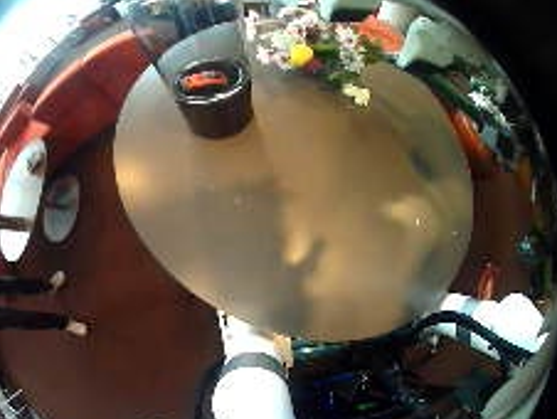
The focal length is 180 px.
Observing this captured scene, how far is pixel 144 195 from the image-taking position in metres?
0.277

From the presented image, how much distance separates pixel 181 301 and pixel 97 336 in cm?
88.9

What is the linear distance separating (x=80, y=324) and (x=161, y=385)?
88.8cm

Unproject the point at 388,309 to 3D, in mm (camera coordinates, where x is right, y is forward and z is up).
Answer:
(208, 283, -163)

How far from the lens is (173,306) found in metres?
0.962

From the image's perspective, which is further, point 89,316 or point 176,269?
point 89,316

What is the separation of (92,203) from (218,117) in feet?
5.250

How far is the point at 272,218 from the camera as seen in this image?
293 mm

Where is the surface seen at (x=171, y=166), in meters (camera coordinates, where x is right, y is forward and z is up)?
(-0.181, 0.296, 0.085)

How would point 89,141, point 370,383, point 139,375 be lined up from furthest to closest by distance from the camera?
point 89,141 > point 139,375 > point 370,383

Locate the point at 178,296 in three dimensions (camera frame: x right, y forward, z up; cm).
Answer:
(-64.7, 98.9, -55.1)

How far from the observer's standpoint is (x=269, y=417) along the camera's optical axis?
0.094 metres

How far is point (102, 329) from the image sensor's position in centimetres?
79.2

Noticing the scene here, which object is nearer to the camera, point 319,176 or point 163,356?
point 319,176

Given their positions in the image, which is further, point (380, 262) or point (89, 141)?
point (89, 141)

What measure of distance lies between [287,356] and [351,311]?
0.512 feet

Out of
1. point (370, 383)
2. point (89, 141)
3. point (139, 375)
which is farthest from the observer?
point (89, 141)

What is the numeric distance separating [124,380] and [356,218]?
6.141 feet

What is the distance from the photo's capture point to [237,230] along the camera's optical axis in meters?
0.282

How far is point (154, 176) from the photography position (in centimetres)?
28.8

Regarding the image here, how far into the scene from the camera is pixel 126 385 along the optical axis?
2.201 feet

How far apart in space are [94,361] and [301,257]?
6.376 feet

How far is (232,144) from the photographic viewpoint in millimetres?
318
